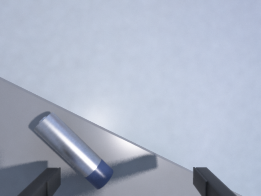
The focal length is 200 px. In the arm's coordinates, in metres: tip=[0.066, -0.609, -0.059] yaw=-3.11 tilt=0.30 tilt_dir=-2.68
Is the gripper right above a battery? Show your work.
Battery: pixel (74, 150)
Where the gripper would land: (115, 164)
Offset right in the picture ≈ -0.034 m
Offset up in the picture ≈ 0.015 m
Picture right, in the arm's axes = (cos(yaw), sin(yaw)) = (cos(-3.11), sin(-3.11)) = (-1.000, -0.032)
Picture up, in the arm's axes = (-sin(yaw), cos(yaw)) = (0.032, -1.000)
Move = offset right × picture right + offset up × picture up = -0.034 × (-1.000, -0.032) + 0.015 × (0.032, -1.000) = (0.034, -0.014) m
New position = tip + move = (0.066, -0.609) + (0.034, -0.014) = (0.100, -0.623) m
Distance to move = √(0.034² + (-0.014)²) = 0.037 m
Lined up (within 0.02 m)? 0.037 ≥ 0.02, so no
